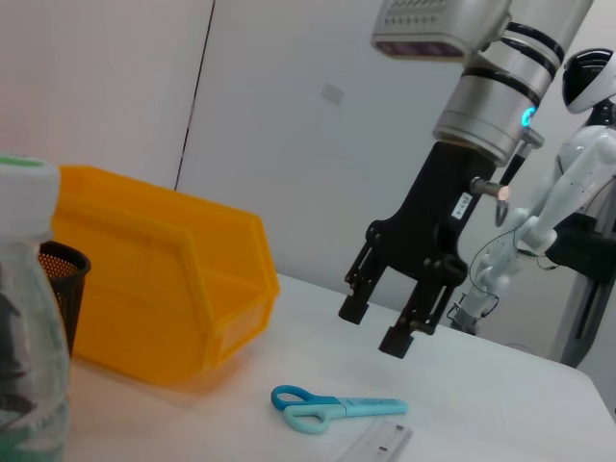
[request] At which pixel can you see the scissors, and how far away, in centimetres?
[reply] (332, 410), 43.5cm
